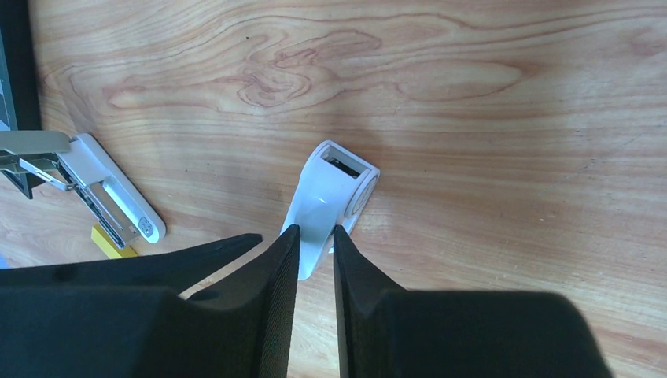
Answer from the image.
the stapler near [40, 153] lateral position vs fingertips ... Left by 20.3 cm
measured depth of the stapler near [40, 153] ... 24.1 cm
